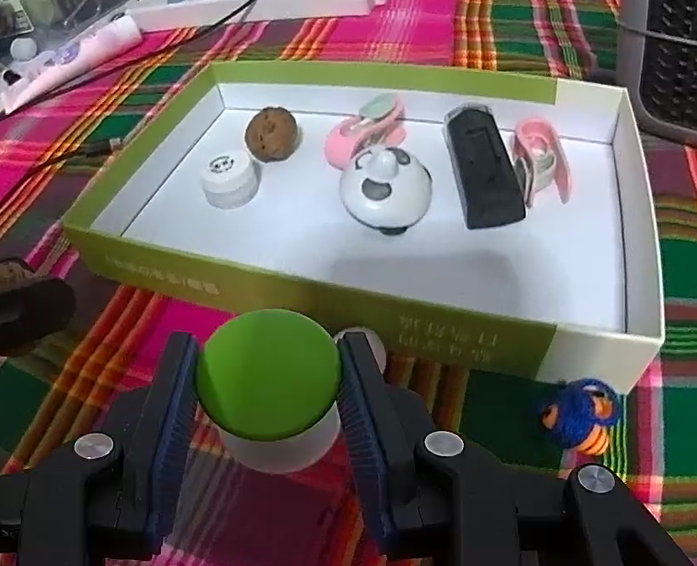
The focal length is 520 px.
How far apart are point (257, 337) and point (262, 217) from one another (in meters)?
0.133

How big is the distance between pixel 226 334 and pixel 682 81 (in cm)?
24.8

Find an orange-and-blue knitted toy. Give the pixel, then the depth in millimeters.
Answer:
(576,414), 146 millimeters

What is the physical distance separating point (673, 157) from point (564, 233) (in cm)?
9.6

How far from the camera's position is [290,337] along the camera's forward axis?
11.7cm

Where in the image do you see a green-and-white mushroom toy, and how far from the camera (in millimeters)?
(270, 389), 111 millimeters

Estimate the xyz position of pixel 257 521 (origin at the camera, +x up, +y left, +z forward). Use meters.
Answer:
(-0.078, 0.026, 0.152)

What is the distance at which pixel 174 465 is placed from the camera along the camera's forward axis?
0.276ft

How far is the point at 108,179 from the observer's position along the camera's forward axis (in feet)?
0.735

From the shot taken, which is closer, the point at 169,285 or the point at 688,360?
the point at 688,360

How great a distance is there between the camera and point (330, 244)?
225mm

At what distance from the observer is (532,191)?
21.8 centimetres

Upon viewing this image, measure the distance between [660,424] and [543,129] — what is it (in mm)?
148

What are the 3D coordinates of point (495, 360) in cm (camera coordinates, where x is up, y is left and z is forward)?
(-2.7, -5.0, 17.0)

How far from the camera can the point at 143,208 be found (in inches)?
9.94

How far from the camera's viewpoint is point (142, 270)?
0.202 meters

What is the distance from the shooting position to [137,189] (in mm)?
246

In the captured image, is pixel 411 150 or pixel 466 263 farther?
pixel 411 150

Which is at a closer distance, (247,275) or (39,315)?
(39,315)
